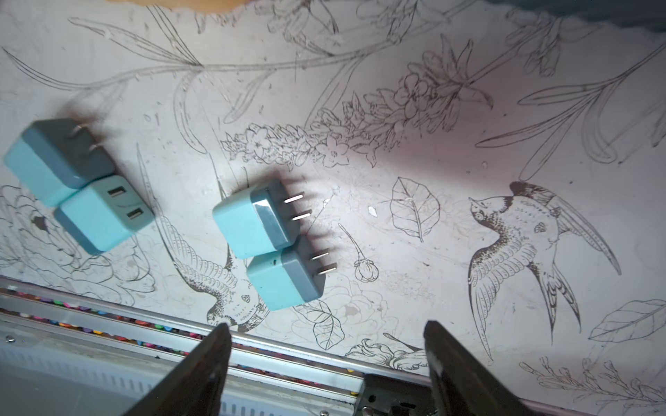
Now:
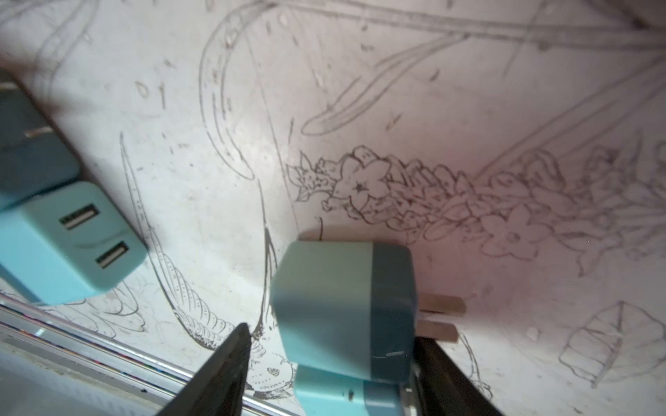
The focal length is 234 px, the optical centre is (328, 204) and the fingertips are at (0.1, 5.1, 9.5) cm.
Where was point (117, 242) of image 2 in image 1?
[136, 207]
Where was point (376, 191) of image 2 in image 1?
[265, 145]
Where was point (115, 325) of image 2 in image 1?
[134, 292]
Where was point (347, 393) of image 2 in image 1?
[272, 262]
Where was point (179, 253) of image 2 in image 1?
[173, 213]
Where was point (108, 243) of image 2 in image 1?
[132, 207]
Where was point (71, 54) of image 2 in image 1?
[113, 108]
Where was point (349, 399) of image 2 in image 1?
[274, 264]
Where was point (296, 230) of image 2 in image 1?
[234, 178]
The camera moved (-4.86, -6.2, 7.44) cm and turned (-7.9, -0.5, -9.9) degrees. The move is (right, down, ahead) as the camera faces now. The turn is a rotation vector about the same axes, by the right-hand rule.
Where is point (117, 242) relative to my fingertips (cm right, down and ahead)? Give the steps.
In image 1: (136, 207)
Lens distortion: small
Corrected for the turn = (136, 207) rotated by (7.9, 0.5, 9.9) degrees = (141, 141)
Disparity in y = 141 − 242 = -101 px
Pixels from centre = 141 − 204 = -63 px
Depth = (focal length × move down − pixels from centre × move ahead) ÷ disparity = (234 × (-6.2) − (-63) × 7.44) ÷ (-101) = (-1450.8 − (-468.72)) ÷ (-101) = -982.08 ÷ (-101) = 9.7 cm
Right of the camera = (x − centre x) × depth ÷ focal length = (117 − 328) × 9.7 ÷ 234 = -8.7 cm
Down from the camera = (y − centre y) × depth ÷ focal length = (242 − 204) × 9.7 ÷ 234 = 1.6 cm
Offset = (right, down, depth) − fingertips = (-8.7, 1.6, 9.7) − (0.1, 5.1, 9.5) = (-8.8, -3.5, 0.2) cm
Between the fingers? no
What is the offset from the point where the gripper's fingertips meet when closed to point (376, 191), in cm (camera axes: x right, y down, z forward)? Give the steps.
In image 1: (265, 145)
Lens distortion: small
Corrected for the turn = (265, 145) rotated by (7.9, 0.5, 9.9) degrees = (279, 99)
Disparity in x = 279 − 376 = -97 px
Pixels from centre = 279 − 328 = -49 px
Depth = (focal length × move right − pixels from centre × move ahead) ÷ disparity = (234 × (-4.86) − (-49) × 7.44) ÷ (-97) = (-1137.24 − (-364.56)) ÷ (-97) = -772.68 ÷ (-97) = 8.0 cm
Right of the camera = (x − centre x) × depth ÷ focal length = (376 − 328) × 8.0 ÷ 234 = 1.6 cm
Down from the camera = (y − centre y) × depth ÷ focal length = (191 − 204) × 8.0 ÷ 234 = -0.4 cm
Offset = (right, down, depth) − fingertips = (1.6, -0.4, 8.0) − (0.1, 5.1, 9.5) = (1.5, -5.5, -1.5) cm
Between the fingers? no
